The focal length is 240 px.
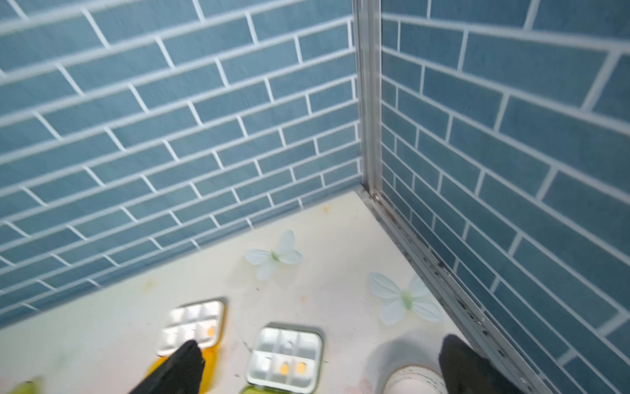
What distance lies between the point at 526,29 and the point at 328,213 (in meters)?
0.386

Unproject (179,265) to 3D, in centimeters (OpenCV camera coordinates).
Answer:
(-28.0, 13.4, 49.5)

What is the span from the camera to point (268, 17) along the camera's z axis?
36.2cm

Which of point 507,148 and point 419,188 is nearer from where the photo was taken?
point 507,148

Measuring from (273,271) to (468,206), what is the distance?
33.0 cm

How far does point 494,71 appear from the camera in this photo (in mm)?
251

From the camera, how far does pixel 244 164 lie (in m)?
0.477

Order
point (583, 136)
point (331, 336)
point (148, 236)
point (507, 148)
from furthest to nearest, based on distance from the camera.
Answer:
1. point (148, 236)
2. point (331, 336)
3. point (507, 148)
4. point (583, 136)

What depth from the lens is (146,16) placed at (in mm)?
328

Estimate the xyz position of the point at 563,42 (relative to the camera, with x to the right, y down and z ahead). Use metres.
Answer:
(0.191, -0.111, 0.193)

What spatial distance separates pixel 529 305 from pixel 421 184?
21.4 cm

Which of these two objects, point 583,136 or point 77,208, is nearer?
point 583,136

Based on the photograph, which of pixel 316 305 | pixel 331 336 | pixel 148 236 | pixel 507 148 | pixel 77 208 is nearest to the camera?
pixel 507 148

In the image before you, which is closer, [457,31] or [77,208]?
[457,31]

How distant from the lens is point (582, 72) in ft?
0.613

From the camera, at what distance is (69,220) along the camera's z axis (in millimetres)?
448

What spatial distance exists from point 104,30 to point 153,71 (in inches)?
2.45

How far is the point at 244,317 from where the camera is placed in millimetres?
385

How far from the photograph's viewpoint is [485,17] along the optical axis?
0.244 m

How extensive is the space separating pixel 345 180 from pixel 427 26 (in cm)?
30.6

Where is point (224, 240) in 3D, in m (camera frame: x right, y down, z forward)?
(-0.197, 0.089, 0.525)

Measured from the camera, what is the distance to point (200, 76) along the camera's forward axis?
380mm

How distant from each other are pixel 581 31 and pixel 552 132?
0.233ft
